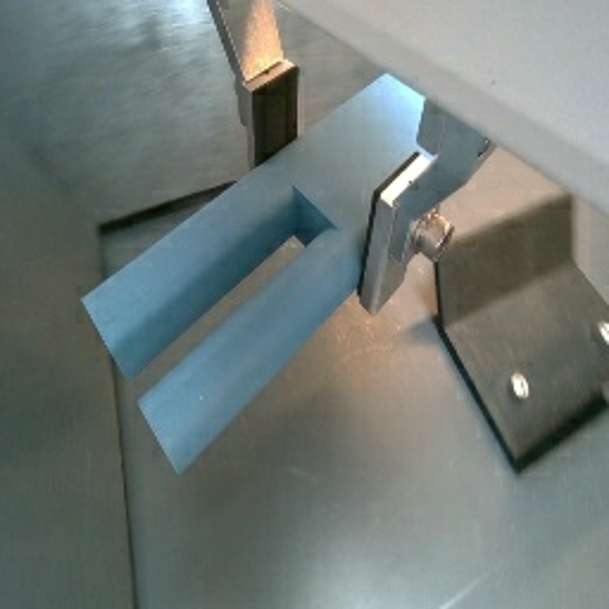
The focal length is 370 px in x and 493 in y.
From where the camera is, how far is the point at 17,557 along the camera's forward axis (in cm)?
14.8

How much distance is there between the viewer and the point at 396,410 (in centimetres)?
22.8

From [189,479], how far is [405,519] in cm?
12.0

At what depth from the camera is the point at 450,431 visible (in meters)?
0.22

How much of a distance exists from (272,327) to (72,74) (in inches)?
9.36

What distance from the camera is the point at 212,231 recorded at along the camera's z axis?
13.7 centimetres

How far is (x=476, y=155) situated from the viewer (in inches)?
3.92

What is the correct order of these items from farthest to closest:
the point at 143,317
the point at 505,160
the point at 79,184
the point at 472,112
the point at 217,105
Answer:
the point at 505,160, the point at 217,105, the point at 79,184, the point at 143,317, the point at 472,112

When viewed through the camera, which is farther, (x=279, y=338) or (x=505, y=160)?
(x=505, y=160)

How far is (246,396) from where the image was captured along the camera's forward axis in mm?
118

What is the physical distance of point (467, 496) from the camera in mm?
207

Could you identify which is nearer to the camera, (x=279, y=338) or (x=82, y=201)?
(x=279, y=338)

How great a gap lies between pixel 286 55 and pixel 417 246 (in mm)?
228

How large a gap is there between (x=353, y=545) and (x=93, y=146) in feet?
0.86

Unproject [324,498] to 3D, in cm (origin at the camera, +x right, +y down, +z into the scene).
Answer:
(1.5, 7.9, 20.4)

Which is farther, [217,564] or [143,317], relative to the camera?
[217,564]

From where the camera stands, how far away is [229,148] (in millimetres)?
293

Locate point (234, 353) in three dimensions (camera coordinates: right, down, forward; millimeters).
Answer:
(-20, 11, 116)

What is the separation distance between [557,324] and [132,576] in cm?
28.1

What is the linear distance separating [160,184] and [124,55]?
71mm

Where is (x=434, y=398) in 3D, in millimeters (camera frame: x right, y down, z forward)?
(85, 43, 232)

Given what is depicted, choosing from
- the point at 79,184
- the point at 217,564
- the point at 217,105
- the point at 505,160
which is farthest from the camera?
the point at 505,160

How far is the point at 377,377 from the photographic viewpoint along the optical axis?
0.24 metres
